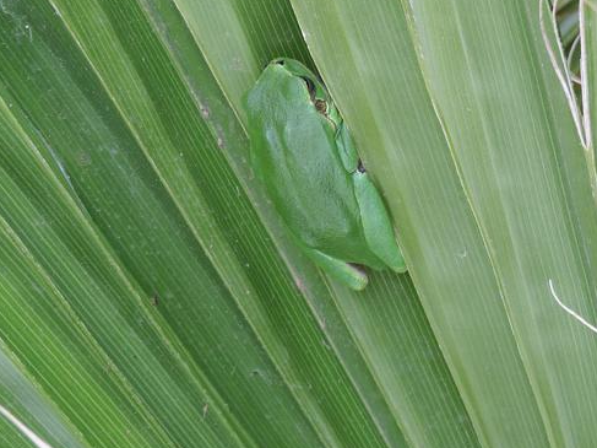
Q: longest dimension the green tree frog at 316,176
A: 4.2cm
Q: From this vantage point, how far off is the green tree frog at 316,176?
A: 21.5cm
